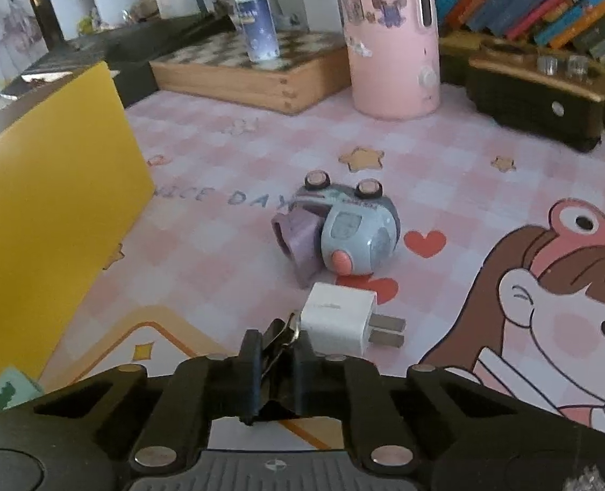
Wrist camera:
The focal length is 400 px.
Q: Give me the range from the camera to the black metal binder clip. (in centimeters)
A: 12.4 centimetres
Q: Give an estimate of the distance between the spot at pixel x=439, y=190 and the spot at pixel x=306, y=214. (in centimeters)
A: 10.6 centimetres
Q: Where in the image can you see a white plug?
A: x=340, y=320
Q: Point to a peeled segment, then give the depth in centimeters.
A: Peeled segment not visible
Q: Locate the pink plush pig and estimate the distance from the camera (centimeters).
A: Not in the image
